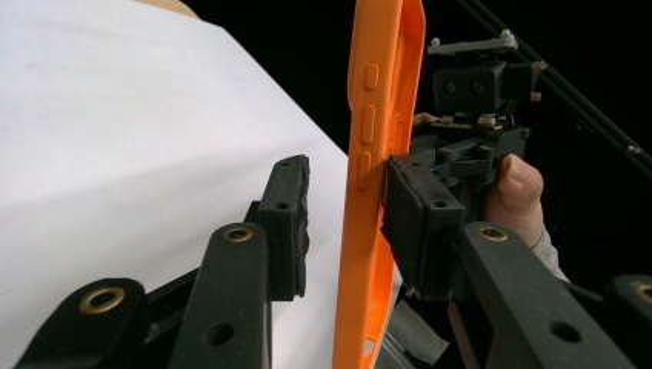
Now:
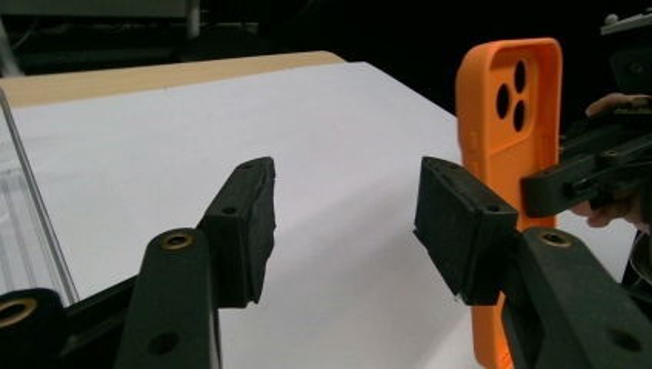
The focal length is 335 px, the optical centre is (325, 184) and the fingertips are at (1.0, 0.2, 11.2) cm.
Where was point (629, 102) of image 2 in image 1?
[437, 120]
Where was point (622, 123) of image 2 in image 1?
[437, 134]
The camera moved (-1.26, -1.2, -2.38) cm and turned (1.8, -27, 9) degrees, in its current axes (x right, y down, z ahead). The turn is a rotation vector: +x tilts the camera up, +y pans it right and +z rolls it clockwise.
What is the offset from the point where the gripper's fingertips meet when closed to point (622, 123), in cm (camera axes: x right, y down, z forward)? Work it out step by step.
Match in image 1: (437, 134)
Lens distortion: small
Corrected for the turn = (437, 134) rotated by (-1.8, 27, -9) degrees = (650, 92)
Shift in y = 92 - 123 = -31 px
Pixels from centre = 92 - 184 = -92 px
Depth = (focal length × move down - pixels from centre × move ahead) / shift = (335 × (-1.2) - (-92) × (-2.38)) / (-31) = (-402 - 218.96) / (-31) = -620.96 / (-31) = 20.0 cm
Right of the camera ≈ 17.9 cm
Down from the camera ≈ -3.7 cm
Offset = (right, down, depth) - fingertips = (17.9, -3.7, 20.0) - (1.0, 0.2, 11.2) = (16.9, -3.9, 8.8) cm
Would the fingertips close on that exact spot? no
